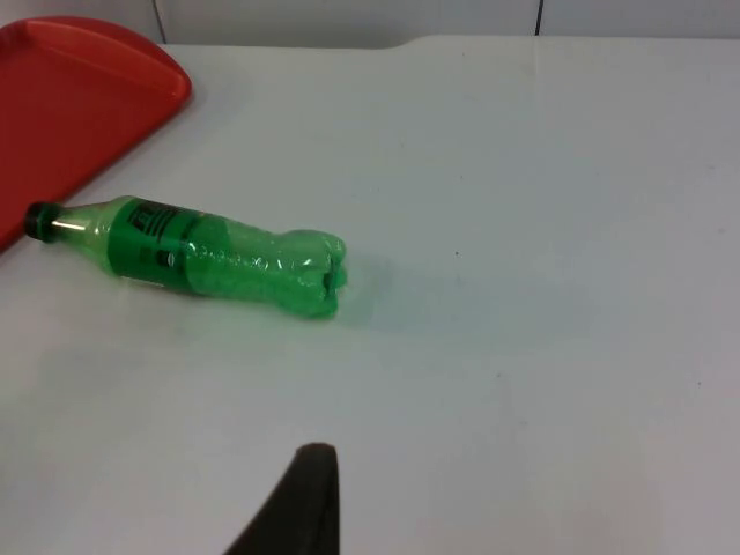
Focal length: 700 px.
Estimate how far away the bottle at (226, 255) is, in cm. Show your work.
True size ≈ 23.8 cm
Endpoints: (25, 215), (345, 280)
Size in the image = sqrt((345 - 25)^2 + (280 - 215)^2) = 327 px
Depth = focal length * true size / size in the image = 700 * 23.8 / 327 = 50.9 cm
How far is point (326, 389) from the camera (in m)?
0.46
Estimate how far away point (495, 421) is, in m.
0.43
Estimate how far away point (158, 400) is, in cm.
45.4
